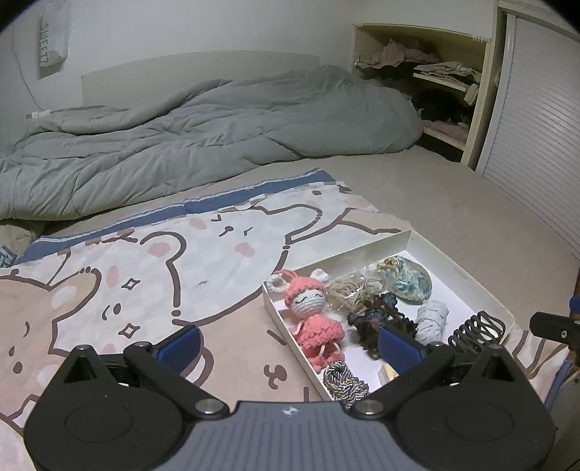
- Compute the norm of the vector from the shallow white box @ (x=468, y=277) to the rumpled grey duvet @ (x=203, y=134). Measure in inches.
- approx. 31.8 in
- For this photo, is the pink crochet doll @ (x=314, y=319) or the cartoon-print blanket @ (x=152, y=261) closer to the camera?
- the pink crochet doll
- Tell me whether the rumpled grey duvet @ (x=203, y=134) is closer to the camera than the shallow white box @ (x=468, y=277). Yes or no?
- no
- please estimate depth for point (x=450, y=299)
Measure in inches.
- approx. 16.5 in
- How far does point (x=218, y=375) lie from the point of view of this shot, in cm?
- approx. 31.8 cm
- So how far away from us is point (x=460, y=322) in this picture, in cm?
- approx. 37.9 cm
